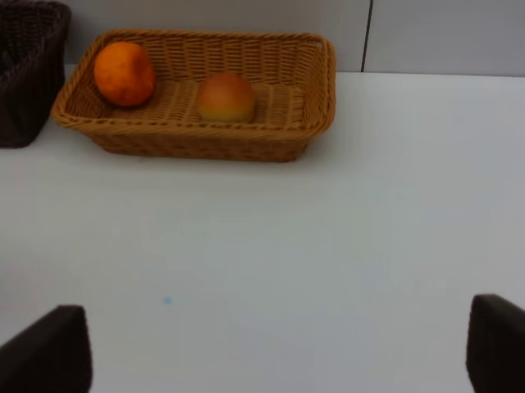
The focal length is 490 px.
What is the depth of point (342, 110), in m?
0.607
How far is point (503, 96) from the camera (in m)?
0.612
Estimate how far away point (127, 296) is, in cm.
43.4
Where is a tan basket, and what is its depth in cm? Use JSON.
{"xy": [312, 83], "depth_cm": 59.3}
